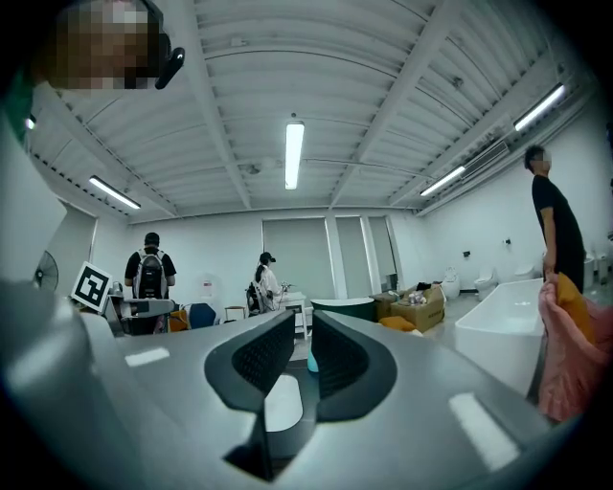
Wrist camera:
Find the depth of the surface at x=184, y=195.
2.47 m.
Now determine: the surface at x=420, y=286 or the surface at x=314, y=136, which is farther from the camera?
The surface at x=420, y=286.
What's the depth to the surface at x=177, y=179?
1.97 m.
Is the gap between the camera and the surface at x=188, y=297 smaller than 4.3 m?
Yep.
Guess how far the surface at x=312, y=298 is from the lens.
3.04 m.
